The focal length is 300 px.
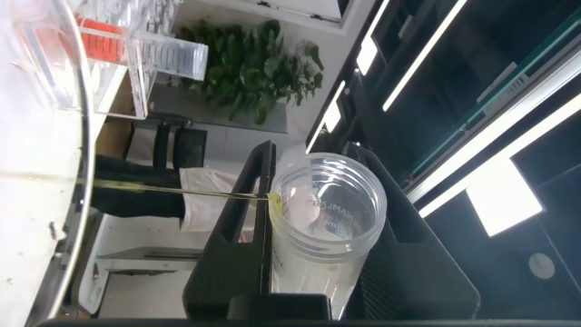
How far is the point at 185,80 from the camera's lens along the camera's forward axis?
284.1cm

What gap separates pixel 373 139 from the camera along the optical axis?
4841mm

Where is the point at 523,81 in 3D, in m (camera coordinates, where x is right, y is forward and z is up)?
(1.829, 2.265, 0.664)

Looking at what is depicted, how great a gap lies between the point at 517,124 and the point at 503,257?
1.33 meters

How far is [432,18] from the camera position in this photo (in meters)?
3.60

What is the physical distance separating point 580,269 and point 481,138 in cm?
124.4

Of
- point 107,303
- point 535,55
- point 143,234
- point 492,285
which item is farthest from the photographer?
point 492,285

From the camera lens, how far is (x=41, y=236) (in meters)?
0.25

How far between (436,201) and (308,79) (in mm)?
2107

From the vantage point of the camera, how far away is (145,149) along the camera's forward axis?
3.03 meters

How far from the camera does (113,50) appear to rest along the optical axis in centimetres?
23.4

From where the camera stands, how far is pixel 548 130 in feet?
7.69

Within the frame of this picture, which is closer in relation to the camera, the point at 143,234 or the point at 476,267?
the point at 143,234

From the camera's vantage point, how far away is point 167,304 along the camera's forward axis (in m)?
2.74

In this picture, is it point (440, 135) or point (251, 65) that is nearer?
point (251, 65)

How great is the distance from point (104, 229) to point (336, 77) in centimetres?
275.3

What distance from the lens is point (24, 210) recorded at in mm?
225

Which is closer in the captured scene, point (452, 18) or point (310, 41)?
point (310, 41)

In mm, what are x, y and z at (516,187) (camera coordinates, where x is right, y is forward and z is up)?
(2035, 2603, -185)

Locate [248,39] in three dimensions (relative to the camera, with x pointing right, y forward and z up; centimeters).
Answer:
(-36.1, 266.7, 115.4)

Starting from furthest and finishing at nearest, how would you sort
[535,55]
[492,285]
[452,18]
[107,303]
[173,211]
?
[452,18]
[492,285]
[107,303]
[535,55]
[173,211]

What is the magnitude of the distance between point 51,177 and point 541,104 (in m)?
3.02

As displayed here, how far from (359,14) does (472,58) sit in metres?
1.33
